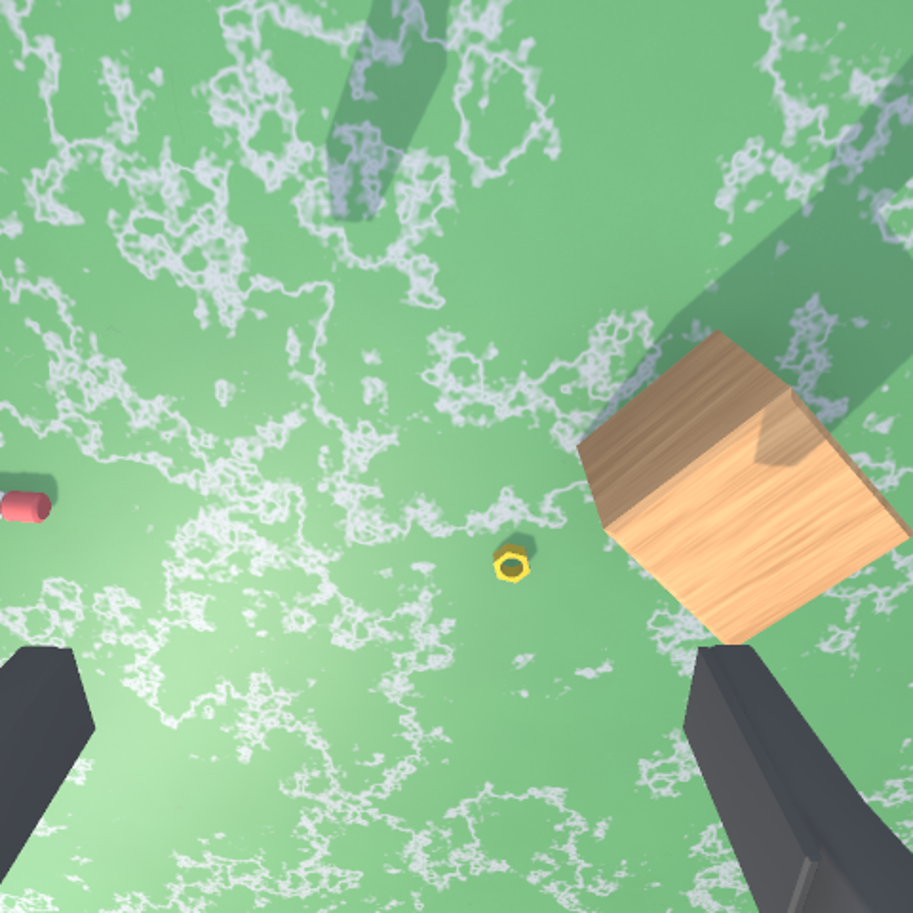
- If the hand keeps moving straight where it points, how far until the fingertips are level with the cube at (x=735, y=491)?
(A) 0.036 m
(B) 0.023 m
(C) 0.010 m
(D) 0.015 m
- A
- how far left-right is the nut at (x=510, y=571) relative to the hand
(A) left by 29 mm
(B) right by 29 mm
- B
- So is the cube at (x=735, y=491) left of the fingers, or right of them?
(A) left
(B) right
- B
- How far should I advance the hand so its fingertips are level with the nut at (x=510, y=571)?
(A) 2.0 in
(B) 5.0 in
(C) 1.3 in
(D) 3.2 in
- D
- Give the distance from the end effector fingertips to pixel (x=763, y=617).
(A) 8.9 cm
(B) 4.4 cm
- A
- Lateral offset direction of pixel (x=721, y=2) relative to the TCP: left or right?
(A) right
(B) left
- A
